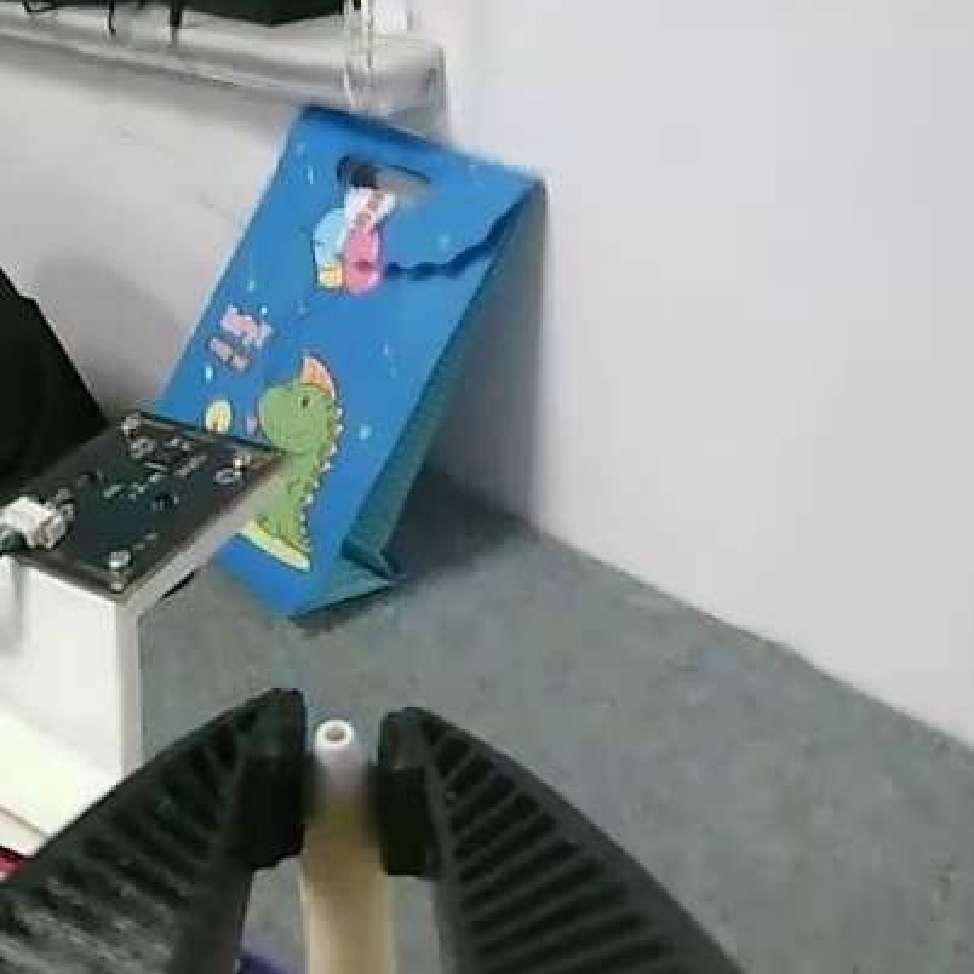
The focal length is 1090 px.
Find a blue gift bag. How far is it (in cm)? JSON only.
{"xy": [340, 369], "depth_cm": 62.5}
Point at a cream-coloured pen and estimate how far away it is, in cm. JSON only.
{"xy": [345, 929], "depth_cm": 13.4}
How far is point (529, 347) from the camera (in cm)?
62.5
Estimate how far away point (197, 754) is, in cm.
11.3
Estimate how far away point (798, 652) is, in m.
0.57
